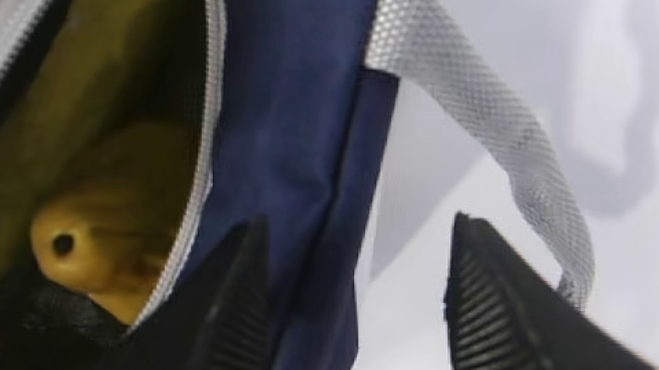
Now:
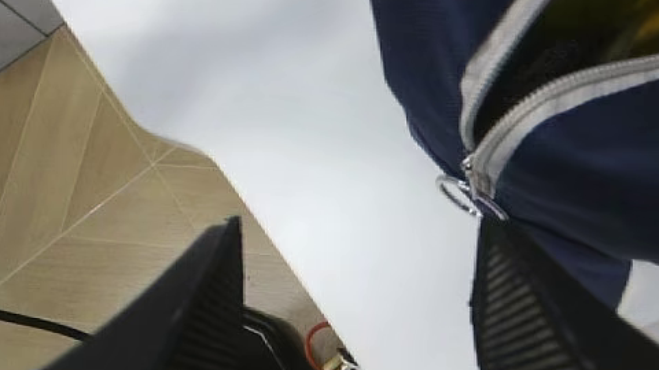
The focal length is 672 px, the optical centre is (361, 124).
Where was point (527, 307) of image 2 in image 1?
on the gripper
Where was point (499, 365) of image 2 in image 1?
on the gripper
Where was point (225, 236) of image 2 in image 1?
on the gripper
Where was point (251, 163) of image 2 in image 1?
out of view
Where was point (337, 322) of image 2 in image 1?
out of view
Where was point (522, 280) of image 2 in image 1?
on the gripper
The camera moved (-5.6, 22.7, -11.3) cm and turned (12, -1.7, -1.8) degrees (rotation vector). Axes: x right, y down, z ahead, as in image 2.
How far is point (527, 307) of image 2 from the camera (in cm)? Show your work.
Match in image 1: it moves with the camera, so can't triangulate
Depth by eye ≈ 9.0 cm
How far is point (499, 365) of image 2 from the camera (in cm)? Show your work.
Match in image 1: it moves with the camera, so can't triangulate
Depth by eye ≈ 10.4 cm
